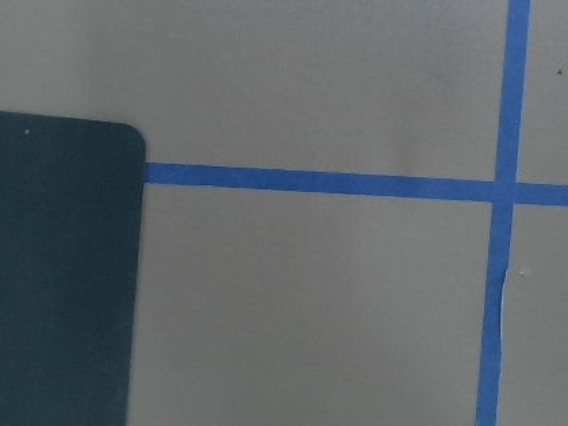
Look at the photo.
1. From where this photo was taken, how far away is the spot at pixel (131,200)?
12.0 inches
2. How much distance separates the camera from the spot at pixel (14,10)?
11.9 inches
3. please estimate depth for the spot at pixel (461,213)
11.4 inches
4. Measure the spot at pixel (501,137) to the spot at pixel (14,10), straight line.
9.3 inches
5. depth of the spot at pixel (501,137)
11.1 inches
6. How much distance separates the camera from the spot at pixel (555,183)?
11.1 inches
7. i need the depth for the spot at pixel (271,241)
11.8 inches
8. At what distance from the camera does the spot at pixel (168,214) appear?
12.0 inches
